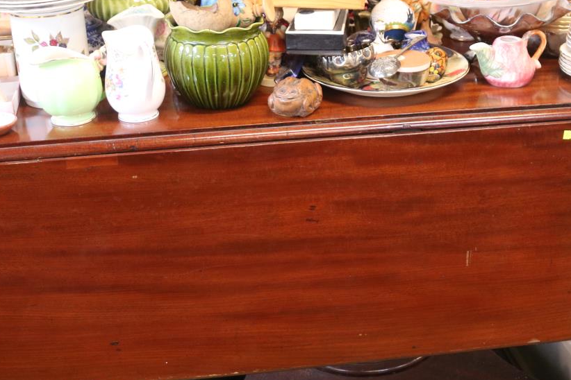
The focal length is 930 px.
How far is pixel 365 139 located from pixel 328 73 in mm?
164

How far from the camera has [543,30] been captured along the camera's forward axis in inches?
64.5

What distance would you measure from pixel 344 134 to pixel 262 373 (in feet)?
1.85

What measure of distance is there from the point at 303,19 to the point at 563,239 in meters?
0.57

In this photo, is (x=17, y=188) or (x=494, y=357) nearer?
(x=17, y=188)

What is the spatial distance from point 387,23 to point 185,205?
48cm

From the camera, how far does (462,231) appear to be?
151 centimetres

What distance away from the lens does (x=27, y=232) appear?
147cm

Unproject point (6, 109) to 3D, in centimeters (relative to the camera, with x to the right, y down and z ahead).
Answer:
(-43, -12, 148)

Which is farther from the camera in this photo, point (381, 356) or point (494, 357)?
point (494, 357)

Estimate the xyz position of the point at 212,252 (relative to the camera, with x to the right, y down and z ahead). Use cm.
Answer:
(-11, 10, 150)

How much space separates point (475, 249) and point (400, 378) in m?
0.46

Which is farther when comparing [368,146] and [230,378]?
[230,378]

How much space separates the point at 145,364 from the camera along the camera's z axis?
5.21 feet

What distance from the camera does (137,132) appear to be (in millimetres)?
1436

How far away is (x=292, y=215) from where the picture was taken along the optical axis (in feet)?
4.84

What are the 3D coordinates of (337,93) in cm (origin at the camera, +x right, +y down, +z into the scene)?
(9, -16, 154)

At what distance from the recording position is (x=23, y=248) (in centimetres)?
148

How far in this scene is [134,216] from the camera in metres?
1.47

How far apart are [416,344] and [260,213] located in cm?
38

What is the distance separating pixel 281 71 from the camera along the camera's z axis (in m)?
1.56
